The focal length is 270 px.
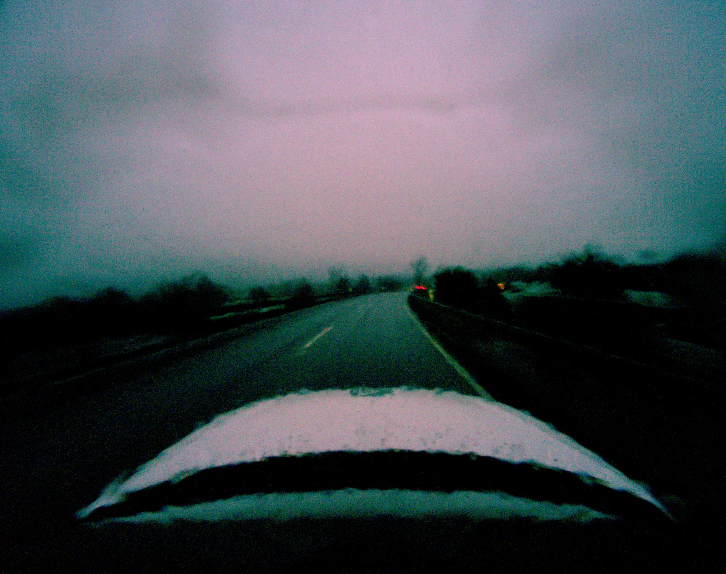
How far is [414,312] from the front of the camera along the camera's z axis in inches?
634

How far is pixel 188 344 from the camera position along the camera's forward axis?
23.2ft

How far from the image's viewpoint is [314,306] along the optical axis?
19.5m

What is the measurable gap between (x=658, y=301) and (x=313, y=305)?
18239mm

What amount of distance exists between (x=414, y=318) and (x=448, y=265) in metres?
35.6

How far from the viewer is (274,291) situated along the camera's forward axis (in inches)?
582

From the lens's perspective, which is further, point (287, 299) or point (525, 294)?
point (287, 299)

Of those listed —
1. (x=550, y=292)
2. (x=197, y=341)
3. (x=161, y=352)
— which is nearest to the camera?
(x=550, y=292)

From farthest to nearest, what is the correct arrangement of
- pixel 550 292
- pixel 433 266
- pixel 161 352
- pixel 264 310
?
pixel 264 310
pixel 433 266
pixel 161 352
pixel 550 292

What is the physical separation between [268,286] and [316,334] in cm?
780

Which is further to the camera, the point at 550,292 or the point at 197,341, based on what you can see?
the point at 197,341

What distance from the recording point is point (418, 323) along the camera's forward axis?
10.7m

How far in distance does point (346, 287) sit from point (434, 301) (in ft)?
80.4

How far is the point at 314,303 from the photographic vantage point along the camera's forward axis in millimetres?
22889

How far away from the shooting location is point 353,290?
37.1 m

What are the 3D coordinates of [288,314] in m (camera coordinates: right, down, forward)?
(-4.46, 1.57, 15.16)

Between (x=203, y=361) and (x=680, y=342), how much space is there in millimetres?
7486

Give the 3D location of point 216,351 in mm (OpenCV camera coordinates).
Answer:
(-3495, 1503, 6273)

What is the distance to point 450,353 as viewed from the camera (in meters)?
6.05

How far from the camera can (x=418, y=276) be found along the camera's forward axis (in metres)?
13.5

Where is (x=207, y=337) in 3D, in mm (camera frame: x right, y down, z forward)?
(-4722, 1509, 8014)

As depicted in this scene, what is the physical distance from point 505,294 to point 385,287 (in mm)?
27609

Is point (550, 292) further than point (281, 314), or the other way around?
point (281, 314)
